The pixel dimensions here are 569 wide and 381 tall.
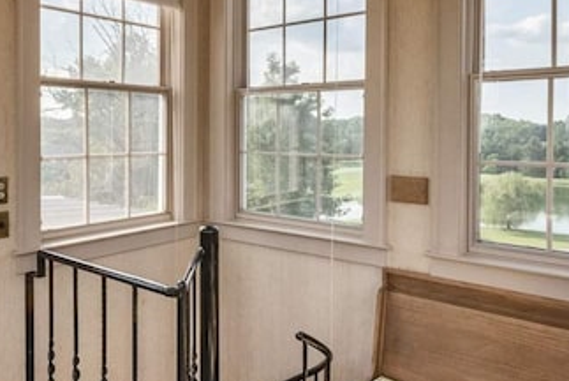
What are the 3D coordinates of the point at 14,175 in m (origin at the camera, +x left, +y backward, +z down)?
(1.15, -2.16, -0.06)

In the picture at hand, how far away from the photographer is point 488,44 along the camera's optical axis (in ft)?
7.62

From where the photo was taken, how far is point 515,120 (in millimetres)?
2295

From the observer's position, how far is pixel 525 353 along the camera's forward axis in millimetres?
2166

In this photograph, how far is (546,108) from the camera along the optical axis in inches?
87.6

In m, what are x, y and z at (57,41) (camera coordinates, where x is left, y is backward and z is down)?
(1.05, -2.34, -0.69)

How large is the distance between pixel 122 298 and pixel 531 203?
76.4 inches

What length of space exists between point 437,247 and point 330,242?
514mm

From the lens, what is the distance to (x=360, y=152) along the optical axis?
2631mm

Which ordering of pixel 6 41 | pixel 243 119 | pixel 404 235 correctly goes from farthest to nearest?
pixel 243 119 > pixel 404 235 > pixel 6 41

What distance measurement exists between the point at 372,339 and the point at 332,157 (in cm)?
89

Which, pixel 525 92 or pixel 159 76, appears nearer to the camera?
pixel 525 92

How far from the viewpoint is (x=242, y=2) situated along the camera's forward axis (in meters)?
2.98

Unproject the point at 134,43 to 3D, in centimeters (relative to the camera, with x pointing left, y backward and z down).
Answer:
(79, -271, -78)

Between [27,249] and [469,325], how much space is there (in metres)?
1.88

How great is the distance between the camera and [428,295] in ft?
7.97

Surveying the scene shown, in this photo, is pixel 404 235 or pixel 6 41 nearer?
pixel 6 41

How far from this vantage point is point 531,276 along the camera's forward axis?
2.21 meters

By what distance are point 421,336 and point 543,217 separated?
0.69 m

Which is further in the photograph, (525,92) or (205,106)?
(205,106)

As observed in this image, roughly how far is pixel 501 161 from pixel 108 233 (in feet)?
6.03

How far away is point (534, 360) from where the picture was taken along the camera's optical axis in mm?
2148

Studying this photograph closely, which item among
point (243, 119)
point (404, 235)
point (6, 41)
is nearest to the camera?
point (6, 41)
